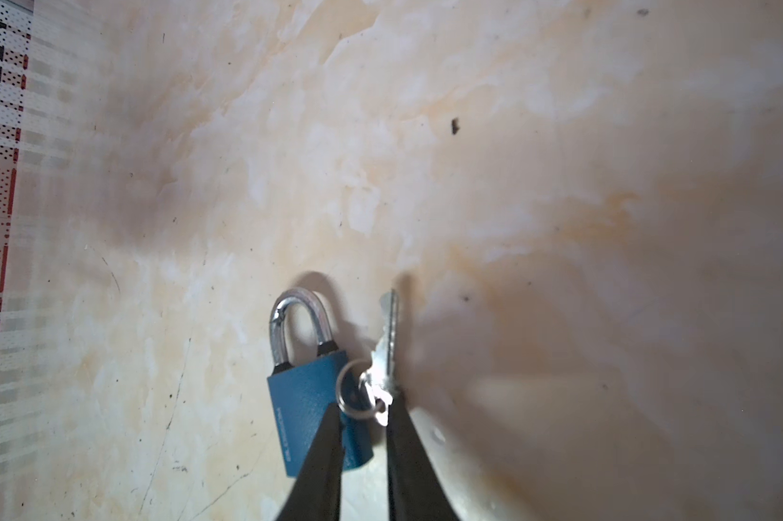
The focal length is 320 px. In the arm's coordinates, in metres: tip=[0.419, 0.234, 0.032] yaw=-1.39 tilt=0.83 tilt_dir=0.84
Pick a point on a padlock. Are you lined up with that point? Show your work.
Padlock: at (302, 386)
Spot straight below the gripper: (388, 404)
Error right in the picture ≈ -0.028 m
Error up in the picture ≈ 0.005 m
Picture right, in the arm's axes = (cos(yaw), sin(yaw)) = (cos(-1.39), sin(-1.39)) = (0.180, -0.984)
Picture up, in the arm's axes = (-sin(yaw), cos(yaw)) = (0.984, 0.180)
Move = error right × picture right + error up × picture up = -0.028 × (0.180, -0.984) + 0.005 × (0.984, 0.180) = (0.000, 0.028) m
Target = tip + move = (0.419, 0.234) + (0.000, 0.028) = (0.419, 0.262) m
Length of the move = √(0.000² + 0.028²) = 0.028 m
Lined up (within 0.02 m)? 0.028 ≥ 0.02, so no
